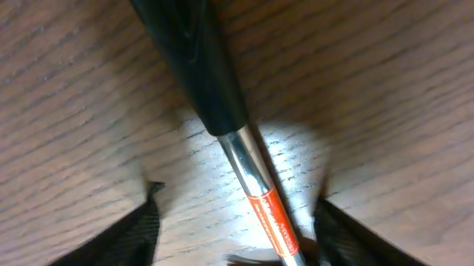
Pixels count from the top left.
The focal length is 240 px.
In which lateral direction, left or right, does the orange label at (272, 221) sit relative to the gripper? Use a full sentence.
In the photo, the orange label at (272, 221) is found to the right of the gripper.
